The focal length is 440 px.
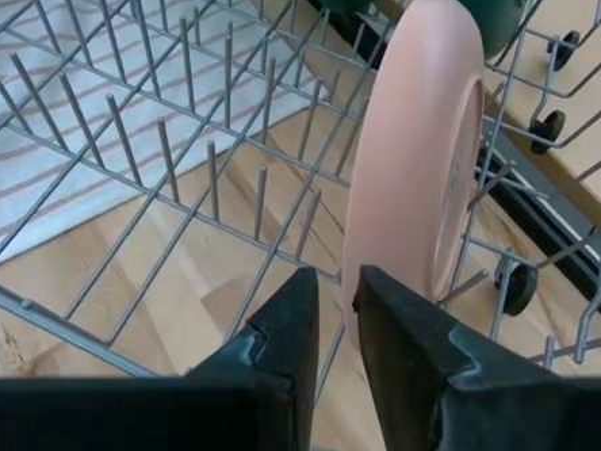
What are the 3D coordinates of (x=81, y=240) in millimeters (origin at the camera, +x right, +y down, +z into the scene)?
(-175, 12, 350)

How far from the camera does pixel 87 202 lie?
362 mm

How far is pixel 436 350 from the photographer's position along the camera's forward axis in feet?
0.214

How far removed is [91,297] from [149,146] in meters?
0.139

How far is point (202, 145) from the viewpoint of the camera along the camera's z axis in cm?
39.7

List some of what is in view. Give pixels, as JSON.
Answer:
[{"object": "peach-pink plate", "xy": [413, 179]}]

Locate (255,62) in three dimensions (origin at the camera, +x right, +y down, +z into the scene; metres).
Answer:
(-0.046, -0.166, 0.444)

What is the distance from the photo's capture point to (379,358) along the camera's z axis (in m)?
0.086

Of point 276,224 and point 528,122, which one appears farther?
point 528,122

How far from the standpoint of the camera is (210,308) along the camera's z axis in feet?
1.115

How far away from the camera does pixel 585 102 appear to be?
0.483 m

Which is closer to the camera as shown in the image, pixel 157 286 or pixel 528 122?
pixel 157 286

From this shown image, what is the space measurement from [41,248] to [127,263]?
69 mm

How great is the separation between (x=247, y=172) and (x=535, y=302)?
0.272m

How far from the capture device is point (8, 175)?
1.190ft

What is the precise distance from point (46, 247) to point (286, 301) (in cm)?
32.7

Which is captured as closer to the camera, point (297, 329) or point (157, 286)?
point (297, 329)

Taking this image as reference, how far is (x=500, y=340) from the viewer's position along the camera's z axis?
13.97 inches
